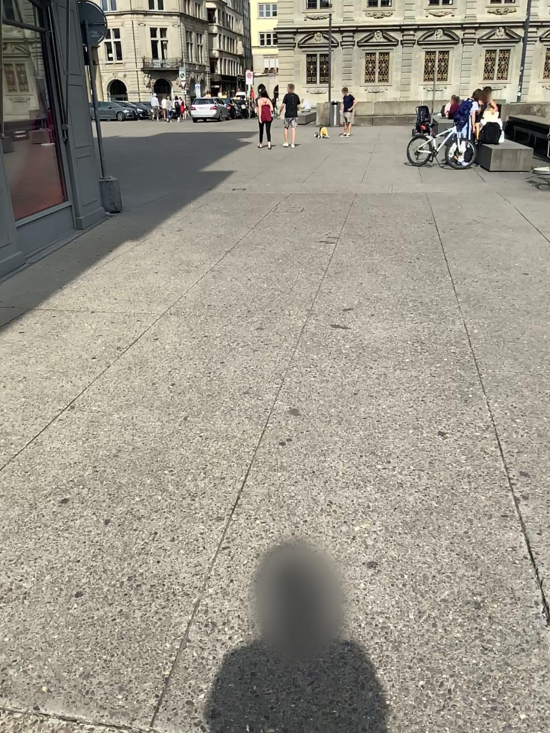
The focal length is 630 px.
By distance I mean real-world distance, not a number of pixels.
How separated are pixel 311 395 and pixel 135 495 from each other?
49.2 inches

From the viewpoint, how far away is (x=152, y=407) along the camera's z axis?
11.4 feet

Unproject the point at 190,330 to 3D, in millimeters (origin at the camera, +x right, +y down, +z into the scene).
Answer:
(-611, -259, 4561)

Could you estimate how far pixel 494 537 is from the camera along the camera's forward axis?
2385mm

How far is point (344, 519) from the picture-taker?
2.52 m

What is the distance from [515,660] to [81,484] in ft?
6.08

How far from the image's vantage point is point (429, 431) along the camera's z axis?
3157 mm

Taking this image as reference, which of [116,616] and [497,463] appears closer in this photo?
[116,616]

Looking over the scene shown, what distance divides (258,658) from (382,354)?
2501mm

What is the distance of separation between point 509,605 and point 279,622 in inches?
29.9

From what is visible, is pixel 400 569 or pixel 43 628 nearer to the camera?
pixel 43 628

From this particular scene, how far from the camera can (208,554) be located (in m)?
2.34

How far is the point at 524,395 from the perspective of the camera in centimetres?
352

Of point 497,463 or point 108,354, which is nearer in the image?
point 497,463

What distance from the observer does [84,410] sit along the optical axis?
3.48 m

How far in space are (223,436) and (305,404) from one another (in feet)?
1.79

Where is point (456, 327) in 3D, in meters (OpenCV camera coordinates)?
(1.31, -0.28, 4.55)

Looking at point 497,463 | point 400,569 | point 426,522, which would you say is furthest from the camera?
point 497,463

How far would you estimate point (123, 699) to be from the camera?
5.87 ft

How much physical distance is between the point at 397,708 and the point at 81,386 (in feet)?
8.67

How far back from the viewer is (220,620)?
2.05m

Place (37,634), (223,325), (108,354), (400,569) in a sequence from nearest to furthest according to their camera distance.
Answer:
(37,634), (400,569), (108,354), (223,325)

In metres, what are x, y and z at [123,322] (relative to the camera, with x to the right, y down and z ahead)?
(-1.15, -0.34, 4.76)
